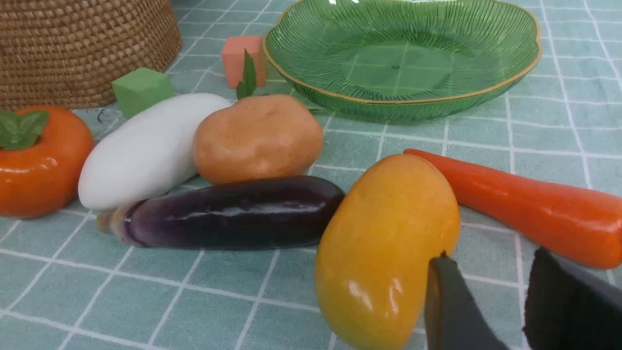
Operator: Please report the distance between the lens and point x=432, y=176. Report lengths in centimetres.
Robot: Point x=432, y=176 has a depth from the camera of 24.5 cm.
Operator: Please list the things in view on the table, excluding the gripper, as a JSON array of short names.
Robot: ["woven basket", "persimmon", "green block", "pink block", "white oval object", "brown potato-like object", "eggplant", "mango", "carrot", "green dish", "green leaves"]
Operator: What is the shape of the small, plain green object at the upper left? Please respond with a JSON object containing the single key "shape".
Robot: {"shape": "cube"}
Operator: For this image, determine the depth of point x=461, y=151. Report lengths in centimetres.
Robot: Point x=461, y=151 appears at a camera distance of 33.6 cm.
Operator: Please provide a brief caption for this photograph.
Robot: Assorted produce on a checked tablecloth
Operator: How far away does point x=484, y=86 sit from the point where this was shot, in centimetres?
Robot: In this image, the depth of point x=484, y=86 is roughly 39.0 cm.
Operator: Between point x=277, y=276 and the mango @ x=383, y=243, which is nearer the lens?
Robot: Between the mango @ x=383, y=243 and point x=277, y=276, the lens is nearest to the mango @ x=383, y=243.
